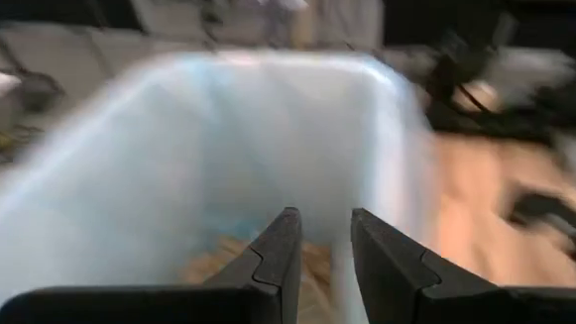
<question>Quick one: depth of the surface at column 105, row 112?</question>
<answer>It's roughly 24.5 cm from the lens.</answer>
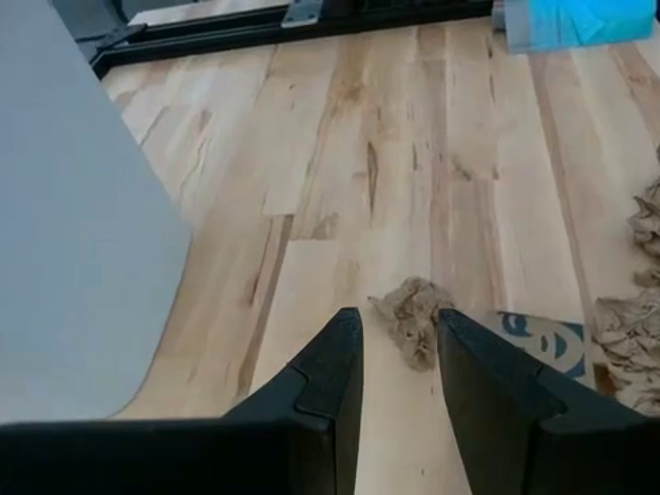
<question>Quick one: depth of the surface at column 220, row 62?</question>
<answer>It's roughly 62.5 cm from the lens.</answer>
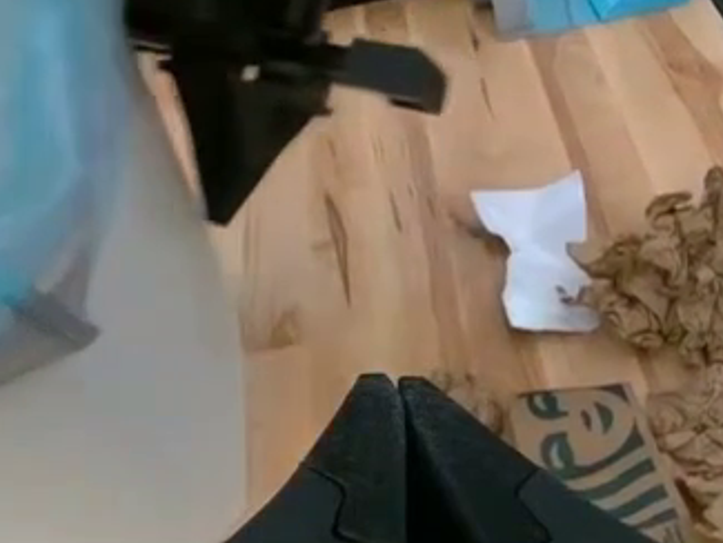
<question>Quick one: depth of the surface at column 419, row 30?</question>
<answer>It's roughly 60.7 cm from the lens.</answer>
